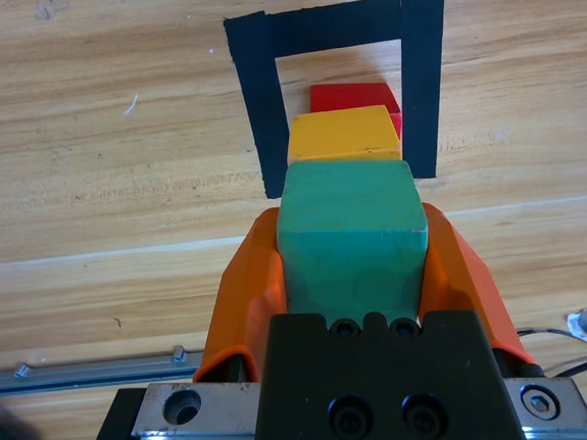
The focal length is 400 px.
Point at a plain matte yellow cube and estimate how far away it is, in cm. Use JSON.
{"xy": [351, 134], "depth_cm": 15.1}
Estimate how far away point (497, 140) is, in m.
0.227
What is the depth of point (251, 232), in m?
0.122
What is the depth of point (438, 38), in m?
0.194
